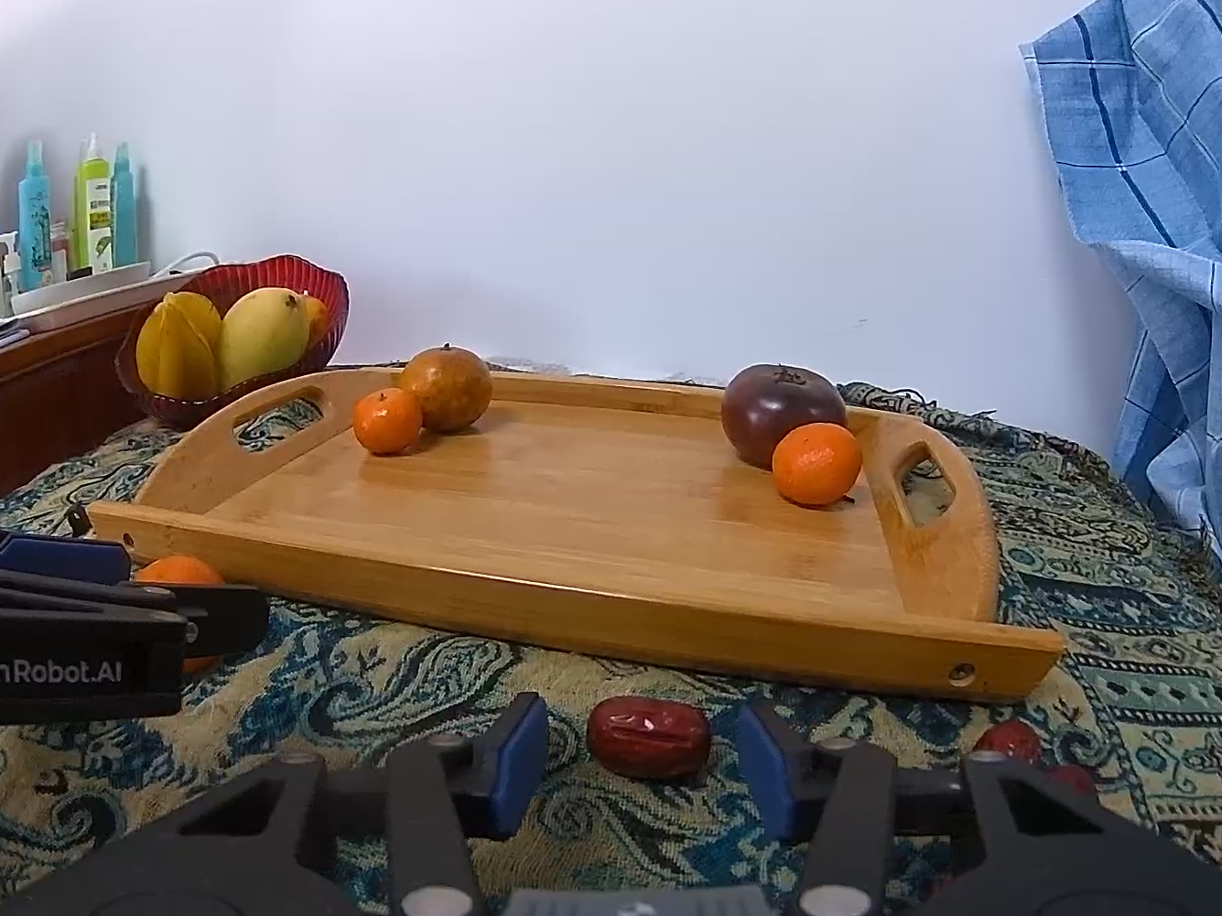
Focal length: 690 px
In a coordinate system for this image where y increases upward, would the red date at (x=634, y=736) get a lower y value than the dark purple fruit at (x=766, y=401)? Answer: yes
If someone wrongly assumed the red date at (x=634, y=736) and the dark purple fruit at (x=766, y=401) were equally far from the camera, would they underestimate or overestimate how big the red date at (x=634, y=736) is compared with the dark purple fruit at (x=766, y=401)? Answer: overestimate
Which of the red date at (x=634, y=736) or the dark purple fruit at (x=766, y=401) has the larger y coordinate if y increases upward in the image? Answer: the dark purple fruit
